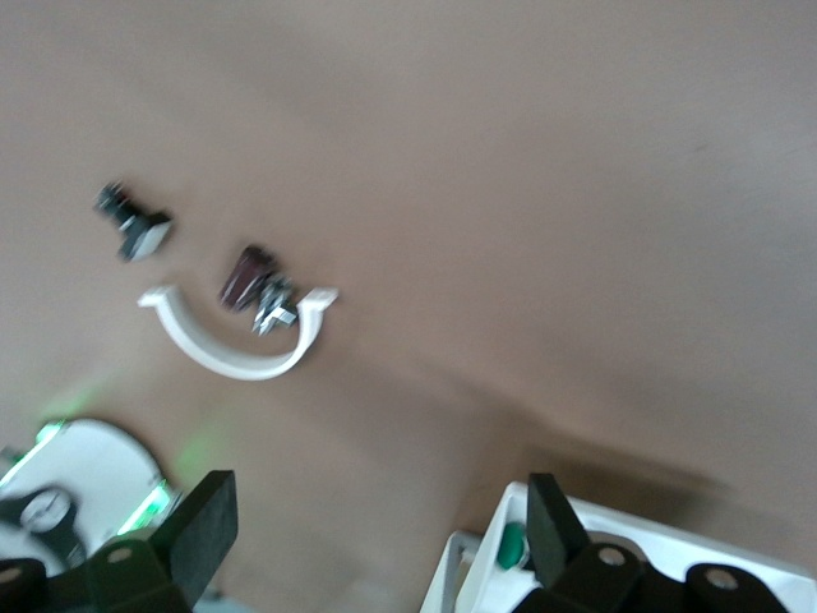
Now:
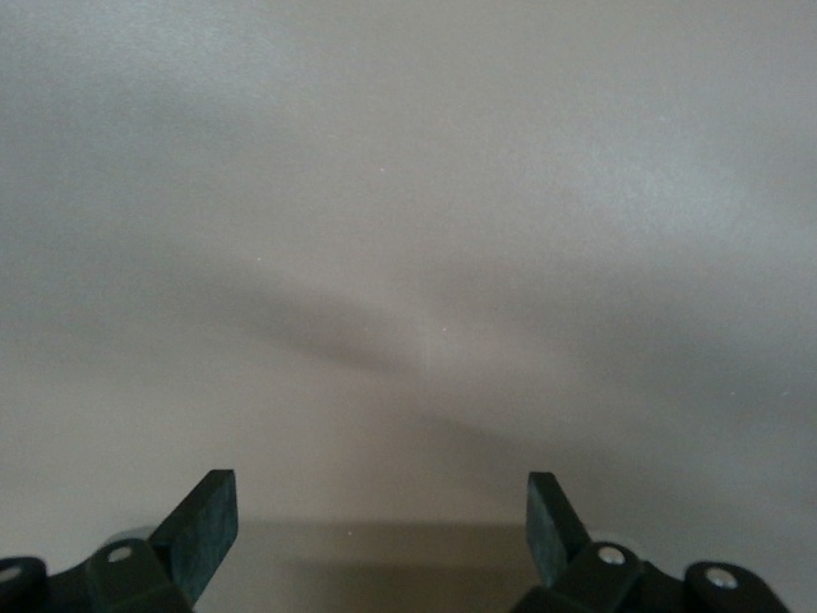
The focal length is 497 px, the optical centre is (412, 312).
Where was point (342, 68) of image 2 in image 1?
[719, 210]
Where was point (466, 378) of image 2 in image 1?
[704, 391]
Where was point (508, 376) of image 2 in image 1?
[730, 397]
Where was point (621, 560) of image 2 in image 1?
on the gripper
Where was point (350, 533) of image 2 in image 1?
[589, 448]
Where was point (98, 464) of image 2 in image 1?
[462, 374]
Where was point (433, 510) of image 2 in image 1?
[645, 451]
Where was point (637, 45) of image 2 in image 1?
out of view
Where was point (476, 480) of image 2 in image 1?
[680, 444]
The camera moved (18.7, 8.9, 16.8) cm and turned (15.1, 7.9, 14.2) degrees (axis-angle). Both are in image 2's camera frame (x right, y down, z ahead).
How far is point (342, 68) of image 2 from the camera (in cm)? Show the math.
Match in image 1: (719, 210)
Lens distortion: small
Corrected for the turn = (719, 210) rotated by (-15.1, -7.9, -14.2) degrees = (608, 287)
Parallax in x = 608 − 342 = 266 px
Pixels from centre = 608 − 412 = 196 px
Depth = (focal length × move right − pixels from centre × move ahead) / parallax = (497 × 18.7 − 196 × 16.8) / 266 = (9293.9 − 3292.8) / 266 = 6001.1 / 266 = 22.6 cm
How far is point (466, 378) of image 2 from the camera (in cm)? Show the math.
Match in image 1: (704, 391)
Lens distortion: small
Corrected for the turn = (704, 391) rotated by (-15.1, -7.9, -14.2) degrees = (658, 454)
Parallax in x = 658 − 466 = 192 px
Pixels from centre = 658 − 412 = 246 px
Depth = (focal length × move right − pixels from centre × move ahead) / parallax = (497 × 18.7 − 246 × 16.8) / 192 = (9293.9 − 4132.8) / 192 = 5161.1 / 192 = 26.9 cm
